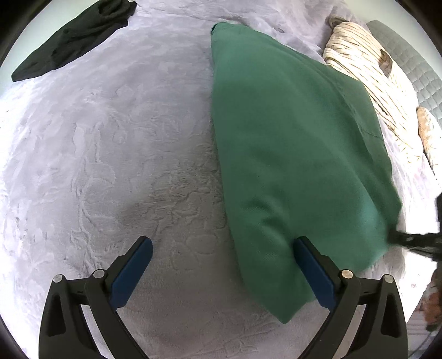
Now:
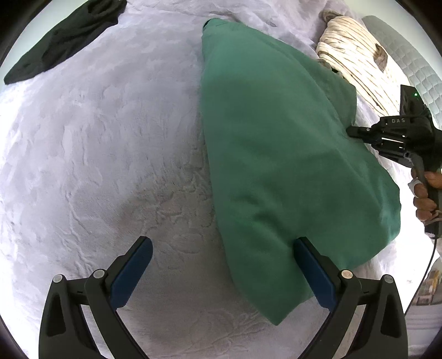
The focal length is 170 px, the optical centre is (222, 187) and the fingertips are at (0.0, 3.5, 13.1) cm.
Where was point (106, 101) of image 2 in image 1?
[120, 100]
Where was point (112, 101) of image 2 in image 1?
[125, 100]
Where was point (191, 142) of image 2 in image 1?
[206, 145]
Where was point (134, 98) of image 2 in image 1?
[148, 98]
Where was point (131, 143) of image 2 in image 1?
[145, 142]
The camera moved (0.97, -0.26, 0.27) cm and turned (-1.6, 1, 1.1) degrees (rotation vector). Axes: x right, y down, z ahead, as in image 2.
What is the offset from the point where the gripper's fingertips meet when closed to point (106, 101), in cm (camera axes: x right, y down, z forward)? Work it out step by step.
In image 1: (120, 100)
Lens distortion: too large to triangulate
Depth by eye ≈ 13.4 cm
Right of the camera ≈ -12.5 cm
Down from the camera ≈ -9.3 cm
Offset = (right, down, depth) - fingertips = (-12.5, -9.3, 13.4) - (0.0, 3.5, 13.1) = (-12.5, -12.8, 0.3) cm
Between the fingers? no
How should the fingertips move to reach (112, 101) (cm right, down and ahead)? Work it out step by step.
In image 1: (125, 100)
Lens distortion: too large to triangulate
Depth by eye ≈ 13.5 cm
Right of the camera ≈ -11.7 cm
Down from the camera ≈ -9.2 cm
Offset = (right, down, depth) - fingertips = (-11.7, -9.2, 13.5) - (0.0, 3.5, 13.1) = (-11.7, -12.7, 0.4) cm
Between the fingers? no
